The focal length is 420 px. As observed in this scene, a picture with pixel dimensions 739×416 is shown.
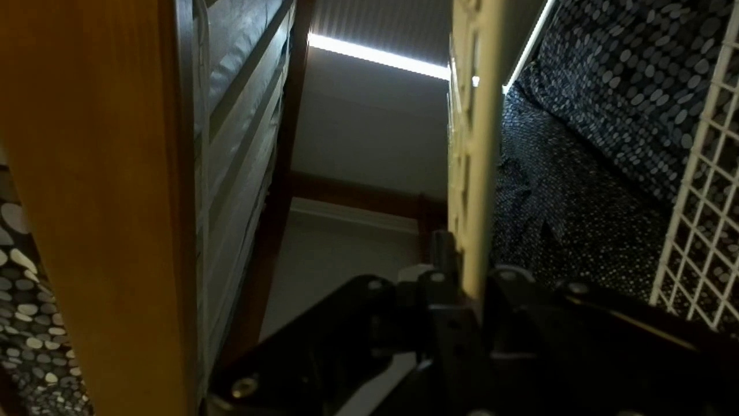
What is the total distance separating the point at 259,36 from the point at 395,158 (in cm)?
82.1

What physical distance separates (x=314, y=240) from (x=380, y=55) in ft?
2.06

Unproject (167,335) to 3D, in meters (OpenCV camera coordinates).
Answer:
(-0.169, 0.104, 0.349)

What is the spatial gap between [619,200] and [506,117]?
1.763ft

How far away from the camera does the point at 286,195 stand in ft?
4.72

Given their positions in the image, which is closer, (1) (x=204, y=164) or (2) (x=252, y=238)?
(1) (x=204, y=164)

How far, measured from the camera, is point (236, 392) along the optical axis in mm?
81

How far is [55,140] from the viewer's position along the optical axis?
9.00 inches

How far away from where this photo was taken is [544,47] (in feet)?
3.76

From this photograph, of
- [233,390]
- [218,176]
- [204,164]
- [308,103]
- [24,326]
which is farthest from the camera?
[308,103]

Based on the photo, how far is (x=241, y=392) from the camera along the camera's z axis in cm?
8.2

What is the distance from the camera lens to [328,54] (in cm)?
123.8

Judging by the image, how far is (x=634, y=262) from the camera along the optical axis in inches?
23.24

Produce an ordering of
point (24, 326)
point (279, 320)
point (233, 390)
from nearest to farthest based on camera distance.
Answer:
point (233, 390) < point (24, 326) < point (279, 320)

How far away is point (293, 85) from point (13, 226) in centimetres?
102.6

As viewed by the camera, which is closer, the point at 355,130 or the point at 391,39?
the point at 391,39

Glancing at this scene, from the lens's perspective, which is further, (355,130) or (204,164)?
(355,130)

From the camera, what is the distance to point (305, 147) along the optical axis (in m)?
1.44

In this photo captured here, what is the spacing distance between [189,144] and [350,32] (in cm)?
105.0

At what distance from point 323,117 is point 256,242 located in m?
0.45

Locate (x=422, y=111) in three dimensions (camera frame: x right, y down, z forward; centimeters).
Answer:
(16.5, -32.1, 138.4)

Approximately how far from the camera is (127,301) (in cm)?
31.8

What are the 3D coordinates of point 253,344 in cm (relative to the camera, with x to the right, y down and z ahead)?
(-29.4, 33.2, 104.4)
